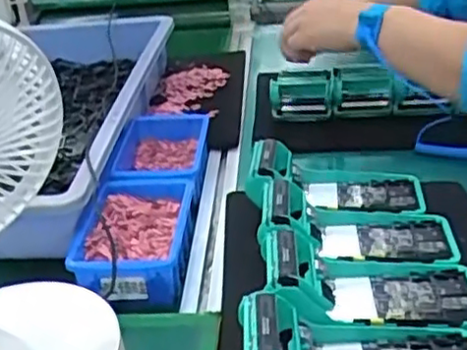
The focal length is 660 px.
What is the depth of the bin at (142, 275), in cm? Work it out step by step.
Edge pixels: (130, 180), (130, 312)
Actual span ≈ 12.6 cm
Span in the image = 312 - 180 = 132 px
Depth = focal length · actual span / span in the image = 660 · 12.6 / 132 = 63.0 cm
